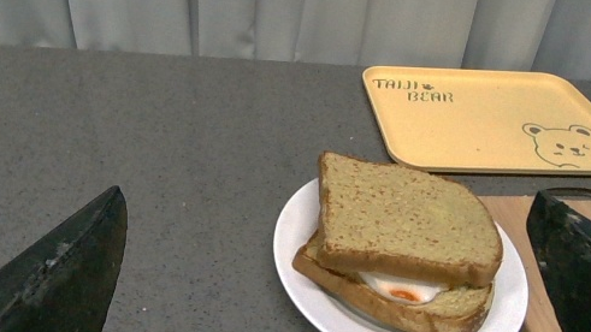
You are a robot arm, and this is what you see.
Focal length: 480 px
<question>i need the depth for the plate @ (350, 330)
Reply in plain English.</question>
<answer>Looking through the camera, the plate @ (350, 330) is about 0.335 m away.</answer>
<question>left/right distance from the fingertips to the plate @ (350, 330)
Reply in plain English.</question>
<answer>The sideways correction needed to align the end effector with the plate @ (350, 330) is 0.040 m right.</answer>
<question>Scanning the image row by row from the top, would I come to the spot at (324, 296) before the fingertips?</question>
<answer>No.</answer>
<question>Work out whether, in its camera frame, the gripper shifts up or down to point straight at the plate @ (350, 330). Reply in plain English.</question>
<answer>In this camera frame, the fingers aim at the plate @ (350, 330) once they move down.</answer>
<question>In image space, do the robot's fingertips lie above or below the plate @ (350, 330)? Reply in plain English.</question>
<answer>The robot's fingertips appear above the plate @ (350, 330) in the image.</answer>
